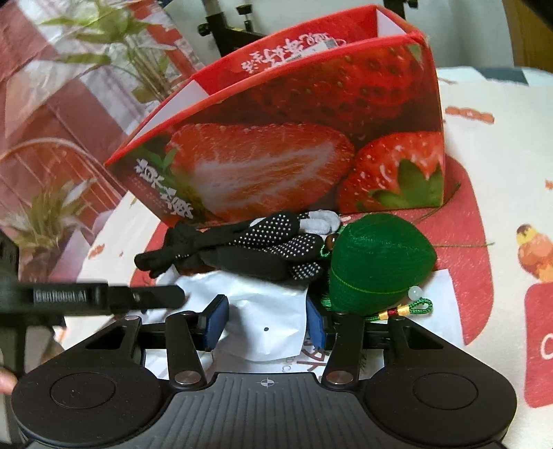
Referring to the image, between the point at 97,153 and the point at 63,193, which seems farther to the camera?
the point at 97,153

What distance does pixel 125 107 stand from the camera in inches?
20.63

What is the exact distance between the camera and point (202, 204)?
0.25 metres

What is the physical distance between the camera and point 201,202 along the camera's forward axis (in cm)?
24.9

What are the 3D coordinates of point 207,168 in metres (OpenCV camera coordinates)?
(-0.047, -0.060, 0.203)

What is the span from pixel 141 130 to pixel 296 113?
0.761 ft

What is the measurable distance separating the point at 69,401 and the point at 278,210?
0.676ft

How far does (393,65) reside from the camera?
0.310ft

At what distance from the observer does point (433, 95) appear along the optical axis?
0.10 meters

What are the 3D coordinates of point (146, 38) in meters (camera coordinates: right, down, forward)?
(-0.344, -0.593, 0.517)

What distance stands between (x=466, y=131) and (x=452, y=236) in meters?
0.14

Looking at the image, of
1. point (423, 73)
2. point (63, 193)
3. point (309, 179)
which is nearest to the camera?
point (423, 73)

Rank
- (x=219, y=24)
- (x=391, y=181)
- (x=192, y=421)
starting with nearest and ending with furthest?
(x=192, y=421), (x=391, y=181), (x=219, y=24)

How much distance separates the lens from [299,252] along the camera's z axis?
0.15 m

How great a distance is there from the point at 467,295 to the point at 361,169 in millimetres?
110

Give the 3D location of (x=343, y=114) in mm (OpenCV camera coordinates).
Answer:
(45, -73, 130)

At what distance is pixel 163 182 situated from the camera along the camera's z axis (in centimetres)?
23.7

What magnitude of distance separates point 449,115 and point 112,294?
35.8cm

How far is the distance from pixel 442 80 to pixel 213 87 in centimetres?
35.7

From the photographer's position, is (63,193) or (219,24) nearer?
(63,193)

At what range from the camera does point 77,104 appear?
1.350 feet

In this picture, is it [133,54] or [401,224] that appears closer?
[401,224]

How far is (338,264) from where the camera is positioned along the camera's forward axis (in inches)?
4.66
